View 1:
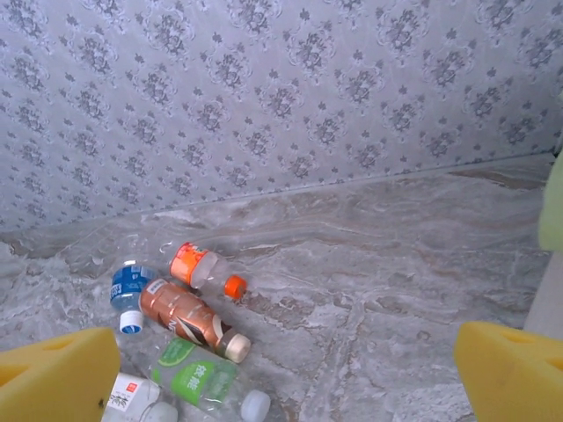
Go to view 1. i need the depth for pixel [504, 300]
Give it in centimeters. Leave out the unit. 40.5
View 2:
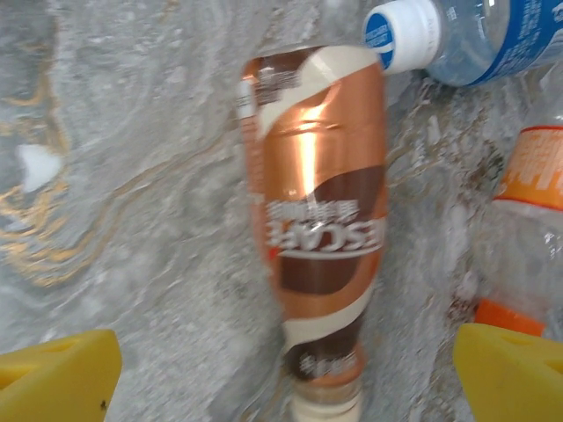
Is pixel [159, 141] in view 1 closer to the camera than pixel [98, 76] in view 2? no
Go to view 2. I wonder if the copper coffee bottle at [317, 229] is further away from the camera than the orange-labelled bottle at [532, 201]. no
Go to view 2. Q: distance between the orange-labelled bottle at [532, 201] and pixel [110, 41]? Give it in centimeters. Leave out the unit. 21.7
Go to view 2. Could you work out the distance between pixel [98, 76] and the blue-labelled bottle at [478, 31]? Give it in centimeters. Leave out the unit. 17.1
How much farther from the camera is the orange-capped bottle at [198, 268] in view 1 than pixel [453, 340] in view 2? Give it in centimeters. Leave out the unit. 29.7
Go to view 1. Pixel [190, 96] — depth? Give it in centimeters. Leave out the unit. 50.9
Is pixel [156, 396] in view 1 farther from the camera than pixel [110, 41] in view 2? yes
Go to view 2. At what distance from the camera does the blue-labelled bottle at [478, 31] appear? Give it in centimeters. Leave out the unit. 14.6
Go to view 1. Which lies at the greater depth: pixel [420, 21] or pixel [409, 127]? pixel [409, 127]
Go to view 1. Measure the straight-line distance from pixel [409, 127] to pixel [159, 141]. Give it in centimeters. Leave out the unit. 40.6
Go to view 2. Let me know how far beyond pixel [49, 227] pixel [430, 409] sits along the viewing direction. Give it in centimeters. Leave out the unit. 4.1
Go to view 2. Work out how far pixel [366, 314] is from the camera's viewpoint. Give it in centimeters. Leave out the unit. 18.8
